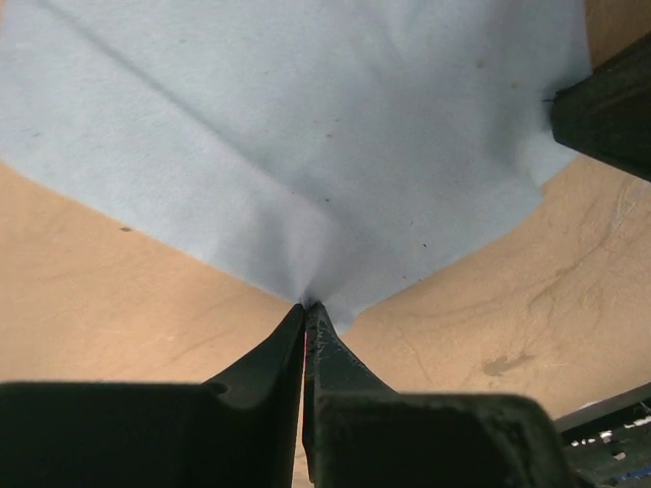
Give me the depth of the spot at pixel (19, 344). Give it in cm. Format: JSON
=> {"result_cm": 16.7}
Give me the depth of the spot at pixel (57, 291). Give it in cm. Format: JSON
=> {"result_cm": 14.6}
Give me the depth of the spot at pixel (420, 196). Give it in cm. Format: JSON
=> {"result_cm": 12.0}
